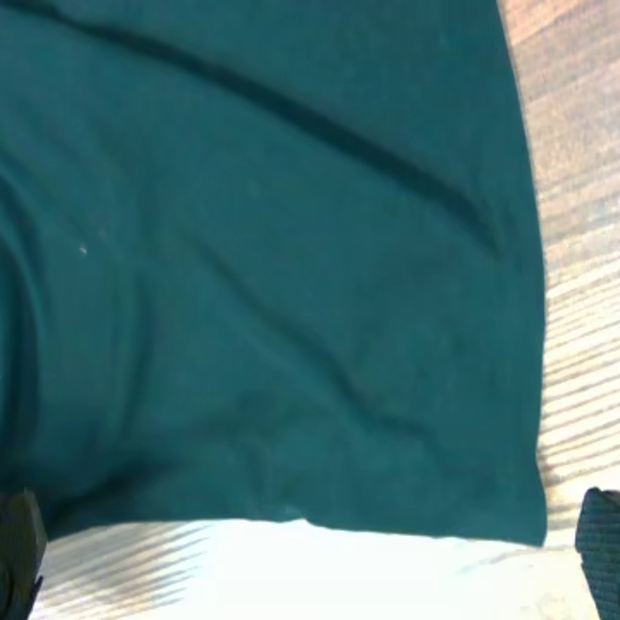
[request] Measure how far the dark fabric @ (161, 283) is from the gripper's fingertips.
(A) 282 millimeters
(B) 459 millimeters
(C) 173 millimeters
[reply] A
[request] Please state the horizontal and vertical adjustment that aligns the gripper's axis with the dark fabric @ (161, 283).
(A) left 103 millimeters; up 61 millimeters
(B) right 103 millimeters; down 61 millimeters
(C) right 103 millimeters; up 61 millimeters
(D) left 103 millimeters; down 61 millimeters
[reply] D
